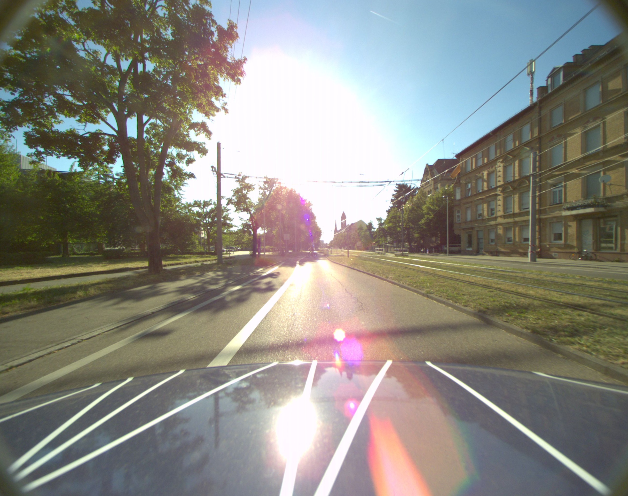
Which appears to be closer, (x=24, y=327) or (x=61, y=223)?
(x=24, y=327)

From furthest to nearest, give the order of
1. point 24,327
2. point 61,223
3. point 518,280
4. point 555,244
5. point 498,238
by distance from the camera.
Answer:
point 498,238, point 61,223, point 555,244, point 518,280, point 24,327

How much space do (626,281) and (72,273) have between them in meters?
26.6

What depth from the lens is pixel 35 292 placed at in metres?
7.93

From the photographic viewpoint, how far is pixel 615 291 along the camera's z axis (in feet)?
22.7

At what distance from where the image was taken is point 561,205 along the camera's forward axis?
66.9 ft

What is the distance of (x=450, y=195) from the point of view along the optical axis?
39778 millimetres

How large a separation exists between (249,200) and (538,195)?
32.1m

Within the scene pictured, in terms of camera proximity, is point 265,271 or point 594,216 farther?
point 594,216

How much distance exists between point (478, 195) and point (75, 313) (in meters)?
40.1

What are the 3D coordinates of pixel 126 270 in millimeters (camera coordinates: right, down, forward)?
(-11527, 1236, 13477)

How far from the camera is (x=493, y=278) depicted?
985cm

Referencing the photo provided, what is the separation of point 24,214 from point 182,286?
85.5 ft

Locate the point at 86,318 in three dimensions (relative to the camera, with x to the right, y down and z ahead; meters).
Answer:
(-5.70, 1.69, 5.49)

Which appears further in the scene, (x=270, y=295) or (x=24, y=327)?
(x=270, y=295)

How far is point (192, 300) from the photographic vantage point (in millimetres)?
7695

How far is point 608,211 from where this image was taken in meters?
17.2

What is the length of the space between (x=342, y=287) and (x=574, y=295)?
696 cm

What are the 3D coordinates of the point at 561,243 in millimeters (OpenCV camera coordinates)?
(22904, -616, 20492)

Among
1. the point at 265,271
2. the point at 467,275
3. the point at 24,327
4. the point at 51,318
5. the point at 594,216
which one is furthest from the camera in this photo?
the point at 594,216

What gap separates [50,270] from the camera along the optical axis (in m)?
12.4

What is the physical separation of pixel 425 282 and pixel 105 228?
3013 centimetres

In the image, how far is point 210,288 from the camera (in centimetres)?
965
